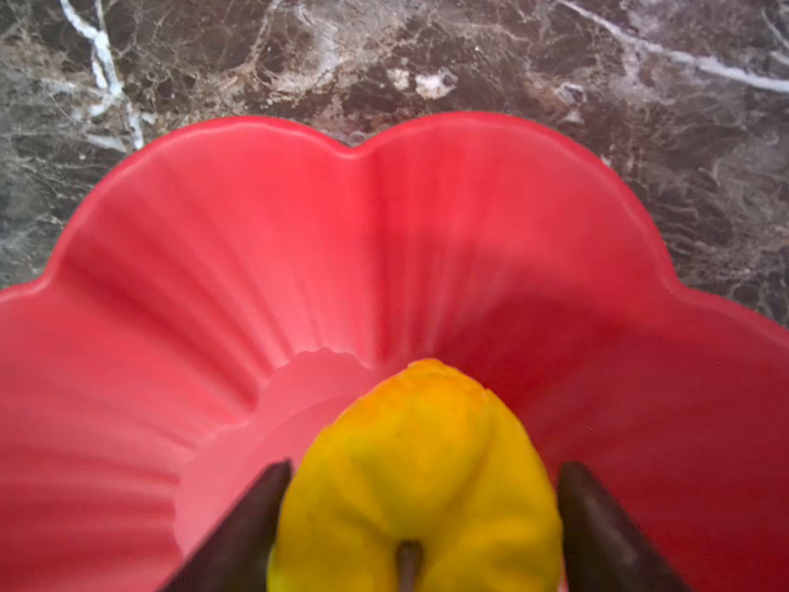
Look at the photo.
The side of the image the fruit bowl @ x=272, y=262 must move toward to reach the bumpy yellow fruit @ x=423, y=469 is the right.
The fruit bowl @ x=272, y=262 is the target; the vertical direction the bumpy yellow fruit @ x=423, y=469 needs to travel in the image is up.
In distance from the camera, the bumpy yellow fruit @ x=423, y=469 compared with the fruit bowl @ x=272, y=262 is closer.
